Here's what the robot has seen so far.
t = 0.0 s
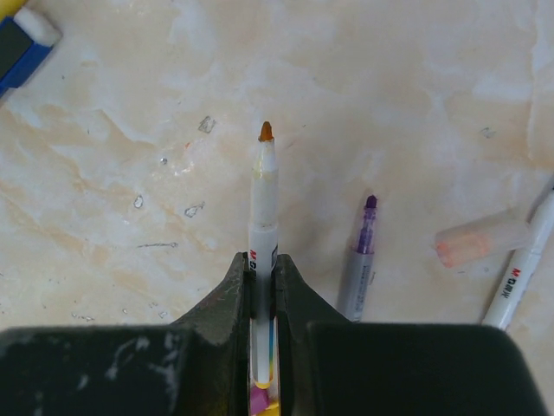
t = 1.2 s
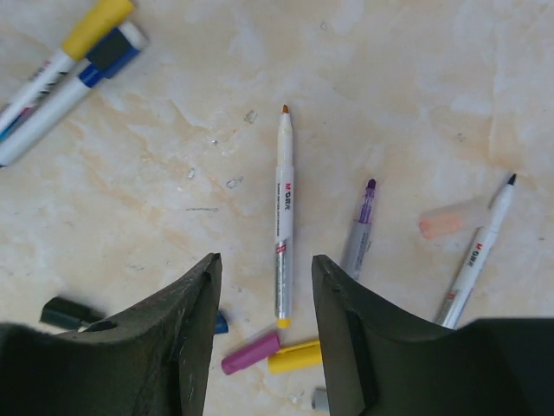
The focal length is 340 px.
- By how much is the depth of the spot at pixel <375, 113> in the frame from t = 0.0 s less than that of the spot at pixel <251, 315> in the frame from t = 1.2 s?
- 75 millimeters
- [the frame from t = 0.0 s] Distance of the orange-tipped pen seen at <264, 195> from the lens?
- 104 millimeters
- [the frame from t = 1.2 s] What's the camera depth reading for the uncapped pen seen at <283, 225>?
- 201 millimeters
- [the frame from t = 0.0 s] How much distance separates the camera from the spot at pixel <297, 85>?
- 141 millimeters
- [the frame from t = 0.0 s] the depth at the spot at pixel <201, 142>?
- 147 millimeters
